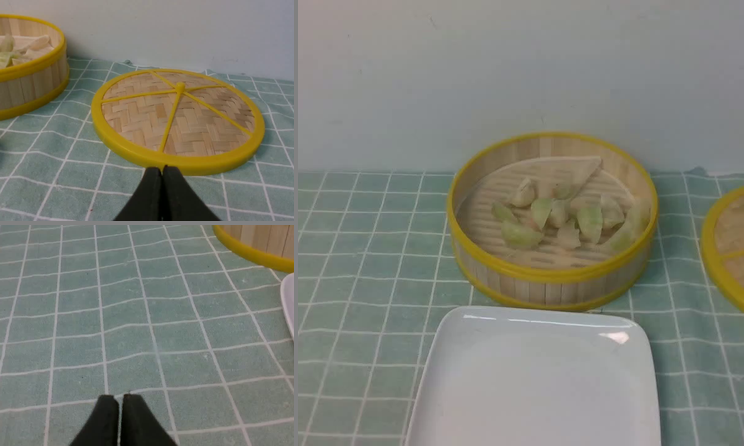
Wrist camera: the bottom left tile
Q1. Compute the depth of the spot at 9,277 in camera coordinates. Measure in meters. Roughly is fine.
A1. 0.42 m or so.

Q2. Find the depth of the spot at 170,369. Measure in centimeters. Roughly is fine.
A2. 31 cm.

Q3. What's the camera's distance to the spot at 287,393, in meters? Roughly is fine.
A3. The camera is 0.29 m from the spot at 287,393.

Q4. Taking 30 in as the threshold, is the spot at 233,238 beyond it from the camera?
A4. no

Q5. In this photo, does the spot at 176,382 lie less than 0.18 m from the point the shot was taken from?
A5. no

